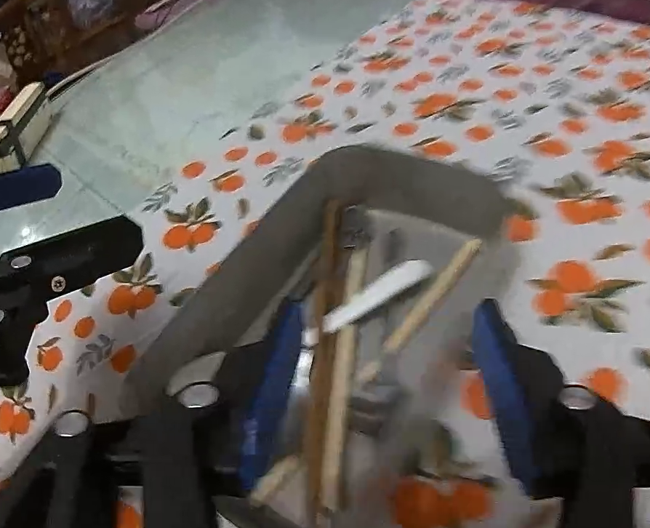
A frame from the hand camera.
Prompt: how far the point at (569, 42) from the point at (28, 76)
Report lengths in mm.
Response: Approximately 1240 mm

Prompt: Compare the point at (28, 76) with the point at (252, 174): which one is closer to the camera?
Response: The point at (252, 174)

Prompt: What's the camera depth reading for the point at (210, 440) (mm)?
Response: Approximately 73 mm

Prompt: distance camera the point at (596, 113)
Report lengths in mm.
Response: Approximately 317 mm

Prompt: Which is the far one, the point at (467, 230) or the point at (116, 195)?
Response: The point at (116, 195)

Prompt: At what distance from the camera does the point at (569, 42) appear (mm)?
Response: Approximately 406 mm

